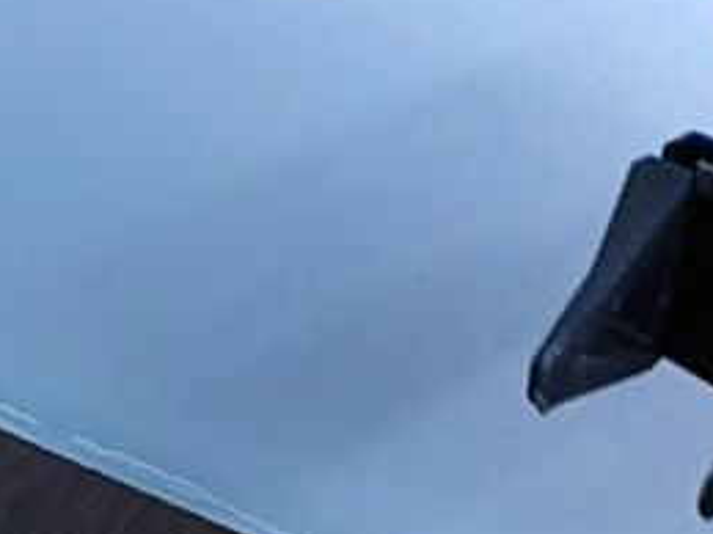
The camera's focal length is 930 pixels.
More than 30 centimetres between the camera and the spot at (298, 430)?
yep
